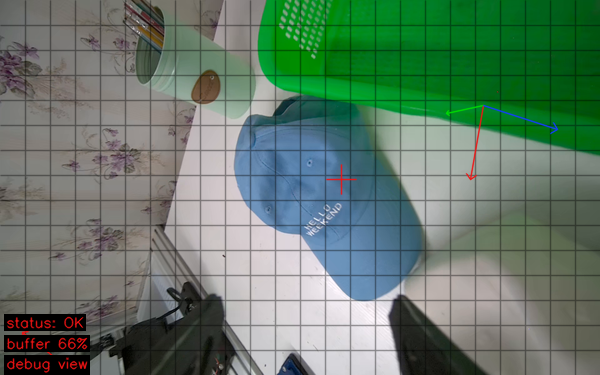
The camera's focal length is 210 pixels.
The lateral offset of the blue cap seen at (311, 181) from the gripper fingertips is 0.8 cm right.
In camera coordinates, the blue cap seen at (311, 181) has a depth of 21.5 cm.
